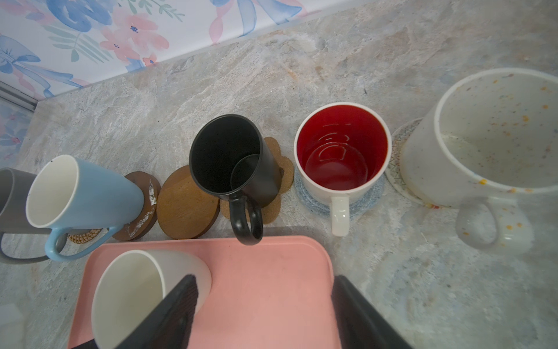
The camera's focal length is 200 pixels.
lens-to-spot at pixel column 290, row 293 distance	0.231 meters
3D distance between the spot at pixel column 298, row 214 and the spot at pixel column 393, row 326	0.143 meters
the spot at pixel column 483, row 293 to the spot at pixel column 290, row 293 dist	0.187 meters
